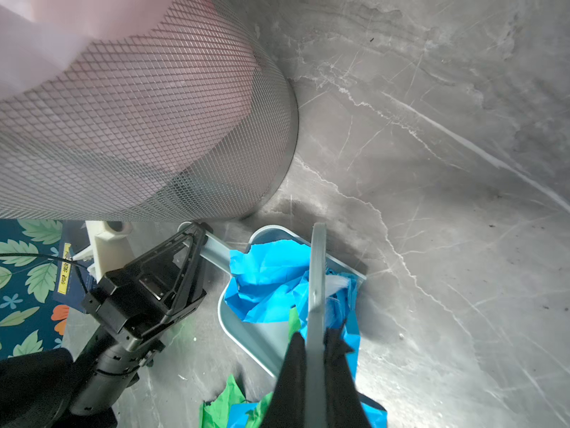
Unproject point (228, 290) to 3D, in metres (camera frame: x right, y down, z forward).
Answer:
(-0.050, 0.066, 0.230)

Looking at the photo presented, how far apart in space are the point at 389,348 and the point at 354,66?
0.27 m

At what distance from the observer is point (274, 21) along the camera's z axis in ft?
1.04

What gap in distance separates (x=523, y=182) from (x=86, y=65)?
281 millimetres

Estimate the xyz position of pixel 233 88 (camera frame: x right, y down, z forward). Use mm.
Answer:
(-40, -95, 194)

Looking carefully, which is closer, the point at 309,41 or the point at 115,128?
the point at 115,128

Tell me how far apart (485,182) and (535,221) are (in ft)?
0.14

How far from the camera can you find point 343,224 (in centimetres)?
23.9

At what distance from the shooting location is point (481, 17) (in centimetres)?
19.0

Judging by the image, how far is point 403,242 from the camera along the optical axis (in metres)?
0.21

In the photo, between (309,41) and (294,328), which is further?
(309,41)

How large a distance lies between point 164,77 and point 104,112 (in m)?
0.04

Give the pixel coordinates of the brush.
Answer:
[317,274]

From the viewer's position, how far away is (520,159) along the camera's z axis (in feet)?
0.55

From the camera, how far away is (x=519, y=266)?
0.16m

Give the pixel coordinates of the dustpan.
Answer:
[250, 334]

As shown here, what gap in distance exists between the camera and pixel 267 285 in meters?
0.22

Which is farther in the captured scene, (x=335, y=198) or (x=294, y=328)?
(x=335, y=198)

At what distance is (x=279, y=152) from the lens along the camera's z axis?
0.26 metres
